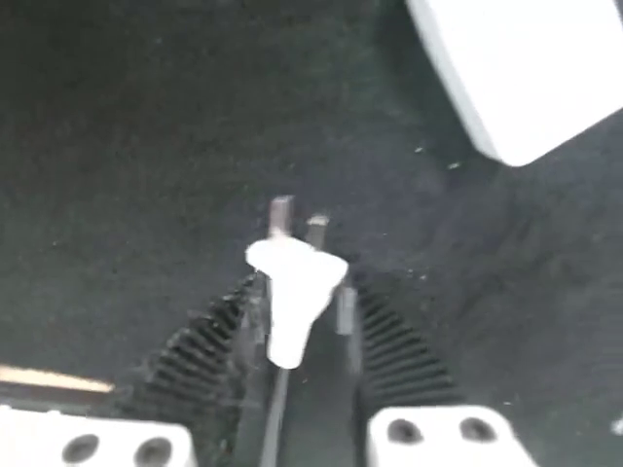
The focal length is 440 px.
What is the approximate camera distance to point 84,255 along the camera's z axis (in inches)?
4.76

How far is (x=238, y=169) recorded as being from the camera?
4.50 inches

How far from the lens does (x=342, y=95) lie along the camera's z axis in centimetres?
10.8

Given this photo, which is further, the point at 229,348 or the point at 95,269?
the point at 95,269

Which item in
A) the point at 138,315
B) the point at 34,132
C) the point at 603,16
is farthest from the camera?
the point at 138,315

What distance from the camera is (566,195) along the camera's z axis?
12.2 cm

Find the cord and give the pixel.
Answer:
(277, 410)

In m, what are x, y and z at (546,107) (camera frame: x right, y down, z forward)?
(0.050, -0.025, 0.093)

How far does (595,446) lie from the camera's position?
6.28 inches

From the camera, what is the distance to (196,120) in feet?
0.357

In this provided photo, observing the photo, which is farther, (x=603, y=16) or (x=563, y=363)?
(x=563, y=363)

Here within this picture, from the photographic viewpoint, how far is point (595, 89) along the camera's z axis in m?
0.092

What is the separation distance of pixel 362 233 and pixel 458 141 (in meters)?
0.035

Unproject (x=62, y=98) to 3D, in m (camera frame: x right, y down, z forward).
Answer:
(-0.057, -0.030, 0.105)

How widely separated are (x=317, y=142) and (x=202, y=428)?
0.070 m

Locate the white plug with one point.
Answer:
(290, 268)

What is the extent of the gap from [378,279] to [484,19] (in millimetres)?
71

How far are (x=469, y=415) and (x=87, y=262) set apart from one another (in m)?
0.102

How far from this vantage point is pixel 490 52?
89mm
